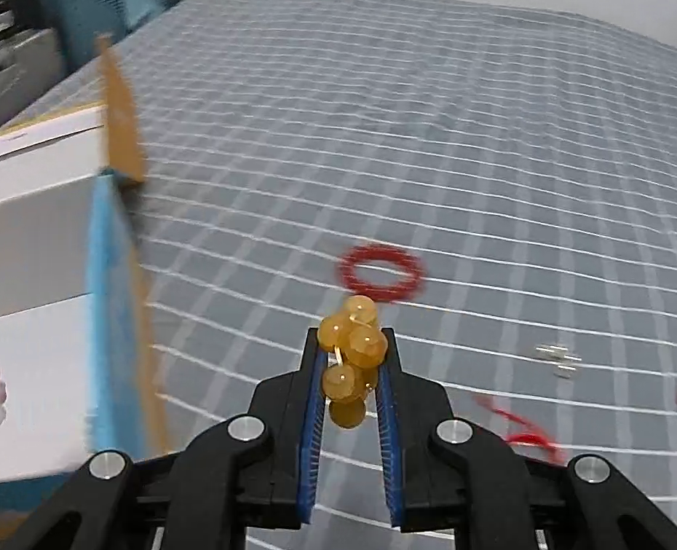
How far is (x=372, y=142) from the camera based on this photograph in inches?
22.68

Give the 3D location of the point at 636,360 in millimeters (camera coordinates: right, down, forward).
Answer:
(247, 77, 311)

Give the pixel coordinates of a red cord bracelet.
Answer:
[529, 437]

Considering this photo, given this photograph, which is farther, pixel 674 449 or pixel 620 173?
pixel 620 173

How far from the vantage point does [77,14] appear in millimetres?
815

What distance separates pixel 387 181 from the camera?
0.509 m

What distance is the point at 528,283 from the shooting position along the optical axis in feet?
1.264

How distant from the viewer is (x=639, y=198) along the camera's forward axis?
48.4 cm

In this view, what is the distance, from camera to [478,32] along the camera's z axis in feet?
2.757

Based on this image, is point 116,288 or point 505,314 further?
point 505,314

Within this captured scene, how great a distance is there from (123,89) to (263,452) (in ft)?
1.479

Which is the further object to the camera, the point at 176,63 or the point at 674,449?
the point at 176,63

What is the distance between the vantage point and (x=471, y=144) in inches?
22.52

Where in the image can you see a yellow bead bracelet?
(352,364)

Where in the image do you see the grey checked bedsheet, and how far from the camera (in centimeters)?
(489,124), 61.4 centimeters

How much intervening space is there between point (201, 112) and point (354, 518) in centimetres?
62.1

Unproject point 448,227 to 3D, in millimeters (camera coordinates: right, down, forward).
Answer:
(113, -48, 448)

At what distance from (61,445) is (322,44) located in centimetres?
84.2

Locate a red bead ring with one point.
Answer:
[381,273]

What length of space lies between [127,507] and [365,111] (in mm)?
651

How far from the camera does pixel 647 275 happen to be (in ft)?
1.262
